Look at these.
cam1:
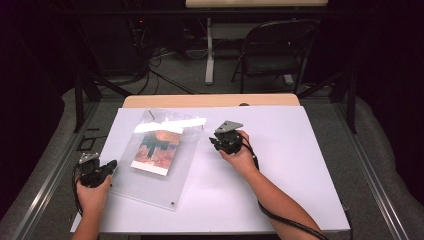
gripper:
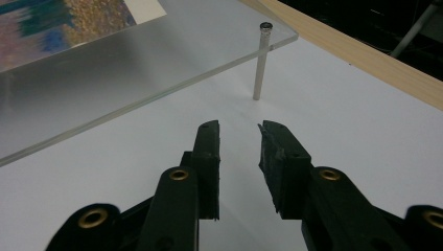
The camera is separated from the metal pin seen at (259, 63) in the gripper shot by 17.6cm.
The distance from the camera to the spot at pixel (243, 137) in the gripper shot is 16.7cm.
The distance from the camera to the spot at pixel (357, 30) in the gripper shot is 156.5cm.
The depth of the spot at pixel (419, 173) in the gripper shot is 16.1cm.
